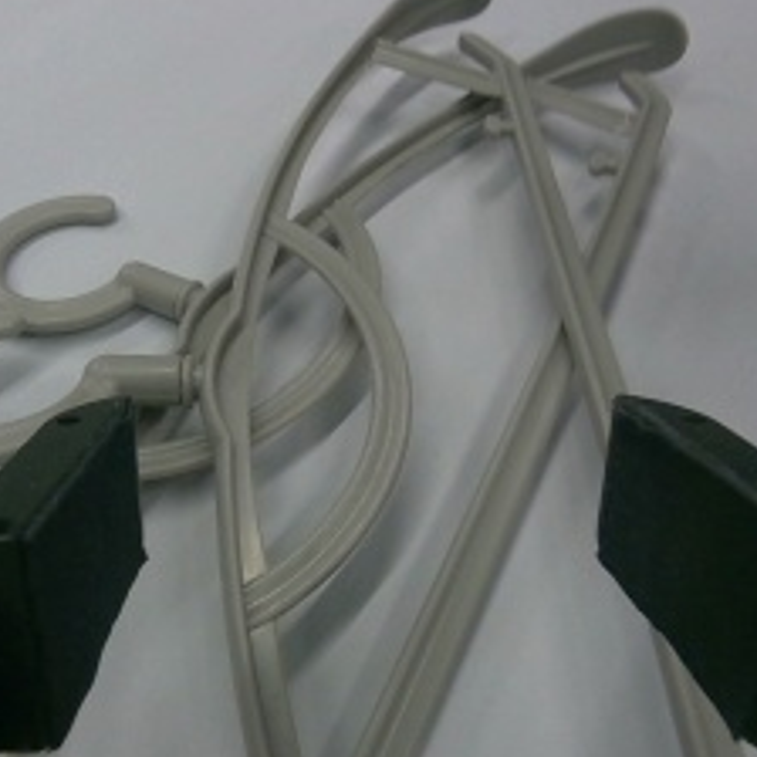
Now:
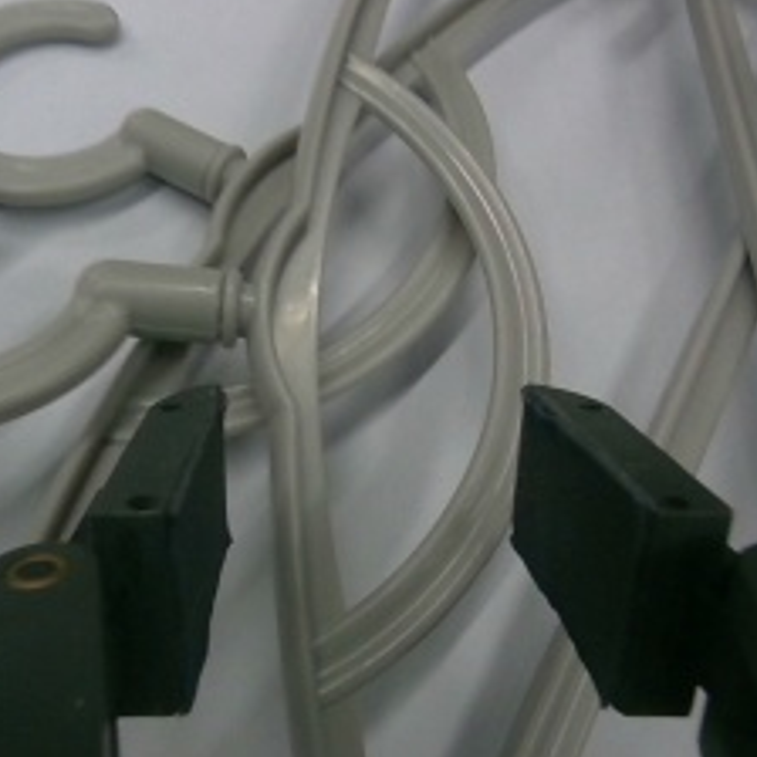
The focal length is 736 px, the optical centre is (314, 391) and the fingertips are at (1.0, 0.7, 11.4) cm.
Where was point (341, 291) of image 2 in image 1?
[276, 375]
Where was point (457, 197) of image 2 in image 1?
[348, 301]
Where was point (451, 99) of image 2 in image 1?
[350, 240]
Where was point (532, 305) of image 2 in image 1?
[400, 368]
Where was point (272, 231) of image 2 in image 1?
[216, 329]
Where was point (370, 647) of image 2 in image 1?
[292, 581]
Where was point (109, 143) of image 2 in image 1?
[109, 286]
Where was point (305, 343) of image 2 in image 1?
[241, 402]
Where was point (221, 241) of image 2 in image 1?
[185, 343]
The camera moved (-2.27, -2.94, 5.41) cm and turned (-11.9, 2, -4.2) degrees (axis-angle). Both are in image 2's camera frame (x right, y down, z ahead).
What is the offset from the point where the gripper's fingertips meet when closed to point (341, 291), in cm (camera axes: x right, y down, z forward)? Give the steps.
Match in image 1: (276, 375)
Lens distortion: small
Corrected for the turn = (276, 375) rotated by (11.9, -2, 4.2) degrees = (256, 215)
Parallax in x = 256 - 341 = -85 px
Pixels from centre = 256 - 314 = -58 px
Depth = (focal length · move right - pixels from centre · move ahead) / parallax = (736 · (-2.27) - (-58) · 5.41) / (-85) = (-1670.72 - (-313.78)) / (-85) = -1356.94 / (-85) = 16.0 cm
Right of the camera = (x - centre x) · depth / focal length = (341 - 314) · 16.0 / 736 = 0.6 cm
Down from the camera = (y - centre y) · depth / focal length = (291 - 391) · 16.0 / 736 = -2.2 cm
From the fingertips = (right, down, depth) - fingertips = (0.6, -2.2, 16.0) - (1.0, 0.7, 11.4) = (-0.4, -2.9, 4.6) cm
Between the fingers? no
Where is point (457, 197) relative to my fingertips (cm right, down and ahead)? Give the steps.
Match in image 1: (348, 301)
Lens distortion: small
Corrected for the turn = (348, 301) rotated by (11.9, -2, 4.2) degrees = (336, 142)
Parallax in x = 336 - 457 = -121 px
Pixels from centre = 336 - 314 = 22 px
Depth = (focal length · move right - pixels from centre · move ahead) / parallax = (736 · (-2.27) - 22 · 5.41) / (-121) = (-1670.72 - 119.02) / (-121) = -1789.74 / (-121) = 14.8 cm
Right of the camera = (x - centre x) · depth / focal length = (457 - 314) · 14.8 / 736 = 2.9 cm
Down from the camera = (y - centre y) · depth / focal length = (197 - 391) · 14.8 / 736 = -3.9 cm
From the fingertips = (right, down, depth) - fingertips = (2.9, -3.9, 14.8) - (1.0, 0.7, 11.4) = (1.9, -4.6, 3.4) cm
Between the fingers? no
